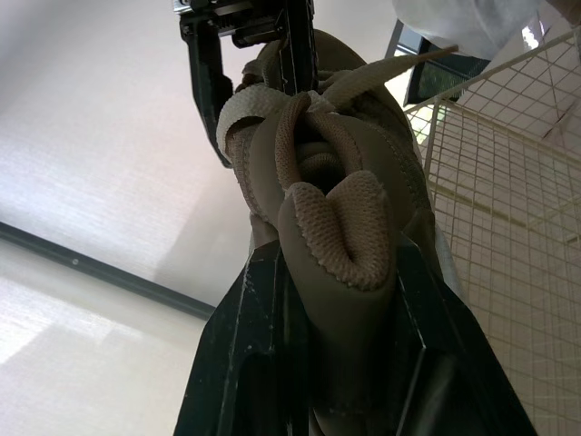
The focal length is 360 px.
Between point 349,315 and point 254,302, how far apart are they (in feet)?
0.054

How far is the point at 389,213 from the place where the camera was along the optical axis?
6.7 cm

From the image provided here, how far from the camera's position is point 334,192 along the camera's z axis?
71mm

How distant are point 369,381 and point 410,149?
64 mm

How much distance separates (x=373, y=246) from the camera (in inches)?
2.48

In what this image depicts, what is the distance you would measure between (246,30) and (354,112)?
0.084 meters

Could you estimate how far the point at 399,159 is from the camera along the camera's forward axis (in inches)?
3.61

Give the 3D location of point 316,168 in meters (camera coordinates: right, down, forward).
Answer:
(0.005, -0.012, 0.085)

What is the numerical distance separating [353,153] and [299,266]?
0.116ft

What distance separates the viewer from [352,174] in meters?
0.072

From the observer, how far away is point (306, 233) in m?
0.063

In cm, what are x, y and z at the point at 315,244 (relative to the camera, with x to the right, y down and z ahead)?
(0.4, 0.5, 6.2)

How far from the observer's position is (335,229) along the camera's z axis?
6.5 cm

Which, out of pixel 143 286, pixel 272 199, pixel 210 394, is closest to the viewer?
pixel 210 394

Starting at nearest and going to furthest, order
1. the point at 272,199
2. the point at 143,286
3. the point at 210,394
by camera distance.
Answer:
the point at 210,394, the point at 272,199, the point at 143,286

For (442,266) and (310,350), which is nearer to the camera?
(310,350)

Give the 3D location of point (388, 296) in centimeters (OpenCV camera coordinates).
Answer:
(1.6, 1.3, 6.1)

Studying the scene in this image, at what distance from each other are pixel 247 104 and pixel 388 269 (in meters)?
0.066

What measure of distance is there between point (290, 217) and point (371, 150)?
0.106 ft

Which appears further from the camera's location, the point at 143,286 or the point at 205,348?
the point at 143,286

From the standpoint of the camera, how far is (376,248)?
63 mm

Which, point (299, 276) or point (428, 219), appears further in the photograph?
point (428, 219)

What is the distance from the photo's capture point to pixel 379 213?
2.57 inches
